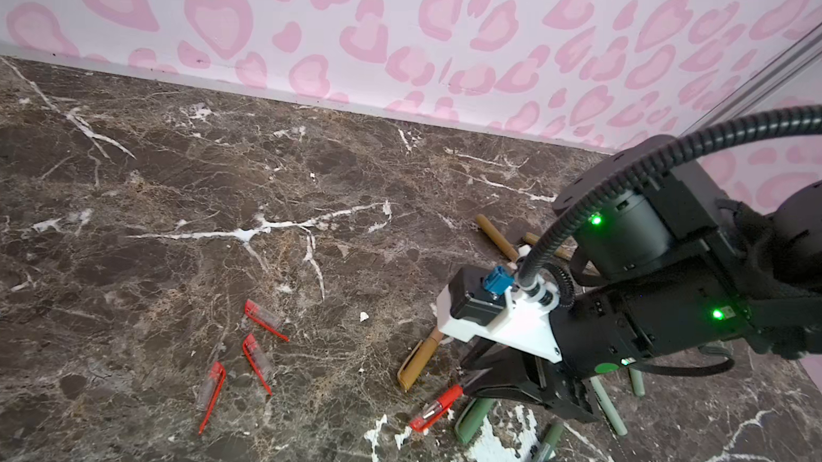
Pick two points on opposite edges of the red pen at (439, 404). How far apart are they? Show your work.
True size ≈ 5.9 cm
Edges: (414, 429), (460, 385)
Size in pixels = √((460 - 414)² + (429 - 385)²) = 64 px
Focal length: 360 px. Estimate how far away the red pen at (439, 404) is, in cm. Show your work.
Distance from the camera = focal length · true size / size in pixels = 360 · 5.9 / 64 = 33.2 cm
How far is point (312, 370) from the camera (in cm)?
32.0
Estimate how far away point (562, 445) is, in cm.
36.7
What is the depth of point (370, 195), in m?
0.44
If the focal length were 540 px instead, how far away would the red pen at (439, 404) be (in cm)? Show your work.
Distance from the camera = focal length · true size / size in pixels = 540 · 5.9 / 64 = 49.8 cm
